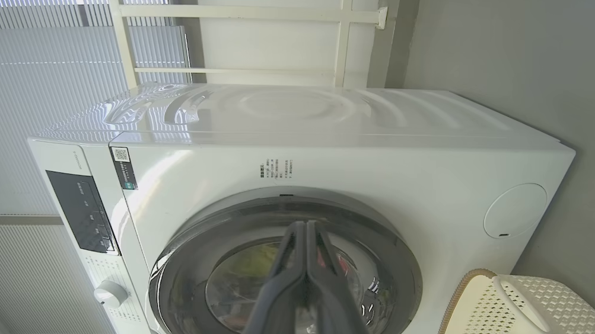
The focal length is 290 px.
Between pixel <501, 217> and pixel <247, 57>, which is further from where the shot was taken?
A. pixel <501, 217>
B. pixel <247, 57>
B
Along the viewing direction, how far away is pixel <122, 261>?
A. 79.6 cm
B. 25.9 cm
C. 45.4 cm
C
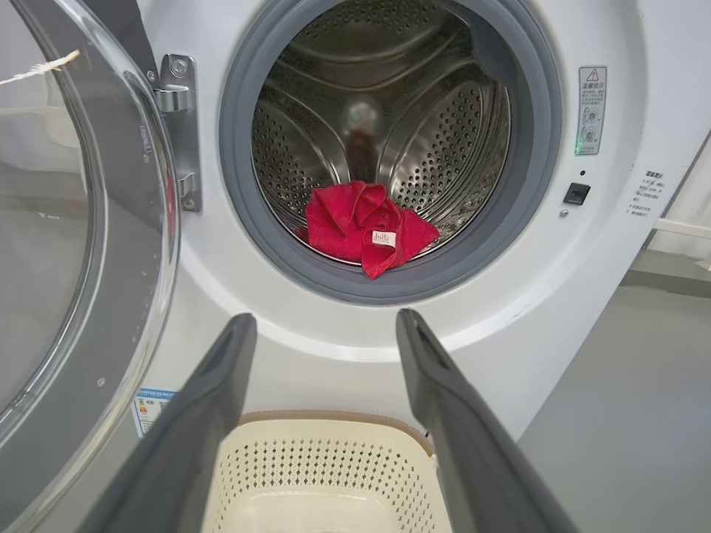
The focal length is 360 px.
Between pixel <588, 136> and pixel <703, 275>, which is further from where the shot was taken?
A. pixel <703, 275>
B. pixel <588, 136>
A
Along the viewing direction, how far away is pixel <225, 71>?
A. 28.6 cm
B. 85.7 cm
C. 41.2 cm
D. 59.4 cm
A
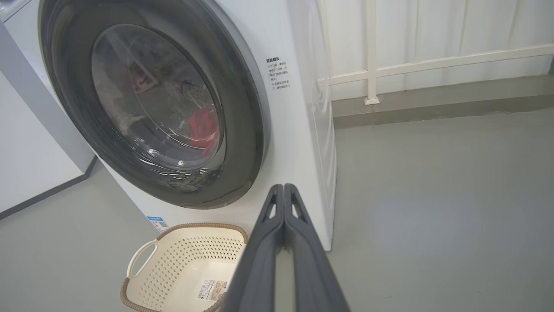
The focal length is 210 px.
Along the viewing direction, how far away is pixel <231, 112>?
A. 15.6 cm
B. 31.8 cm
B
